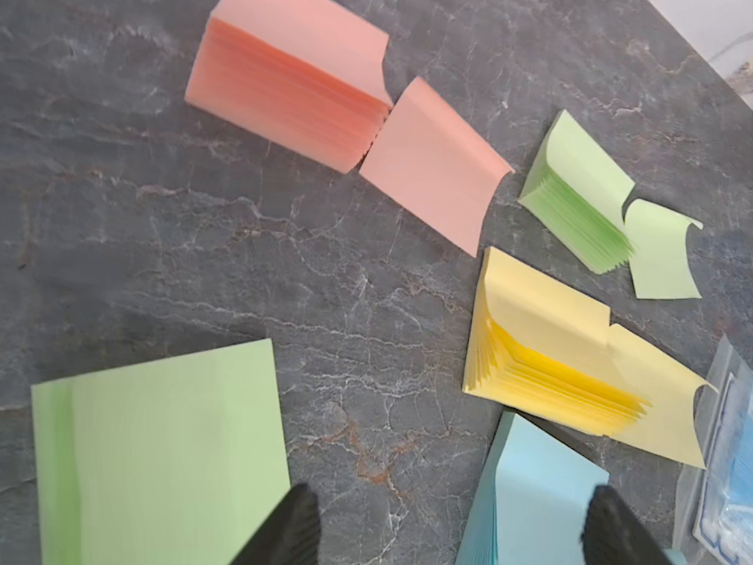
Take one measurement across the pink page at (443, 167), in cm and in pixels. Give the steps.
True span ≈ 5.7 cm
Edges: (411, 212), (472, 129)
Apparent span = √((472 − 411)² + (212 − 129)²) = 103 px
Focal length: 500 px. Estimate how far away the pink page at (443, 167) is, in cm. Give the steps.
Depth = focal length × true span ÷ apparent span = 500 × 5.7 ÷ 103 = 27.7 cm
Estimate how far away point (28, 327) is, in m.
0.17
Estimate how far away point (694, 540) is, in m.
0.33
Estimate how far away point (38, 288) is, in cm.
17.1
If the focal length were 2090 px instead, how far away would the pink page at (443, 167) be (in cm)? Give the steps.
Depth = focal length × true span ÷ apparent span = 2090 × 5.7 ÷ 103 = 115.7 cm
